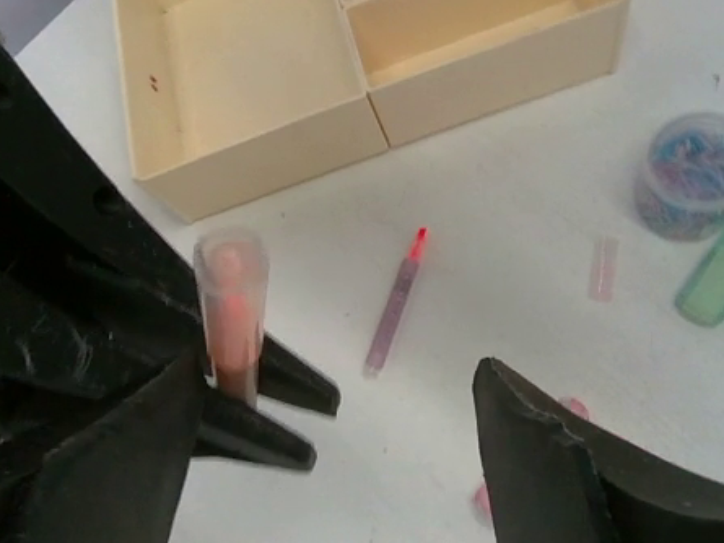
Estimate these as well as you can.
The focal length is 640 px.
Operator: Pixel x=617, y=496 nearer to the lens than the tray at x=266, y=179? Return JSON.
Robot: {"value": true}
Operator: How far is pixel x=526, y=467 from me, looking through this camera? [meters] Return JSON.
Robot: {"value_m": 0.103}
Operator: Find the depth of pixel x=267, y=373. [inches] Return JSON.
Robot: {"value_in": 6.8}
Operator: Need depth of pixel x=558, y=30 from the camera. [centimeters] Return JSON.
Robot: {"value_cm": 39.2}
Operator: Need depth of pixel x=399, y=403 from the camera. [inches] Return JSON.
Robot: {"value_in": 15.9}
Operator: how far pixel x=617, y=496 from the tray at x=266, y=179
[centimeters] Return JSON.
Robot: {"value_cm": 41.4}
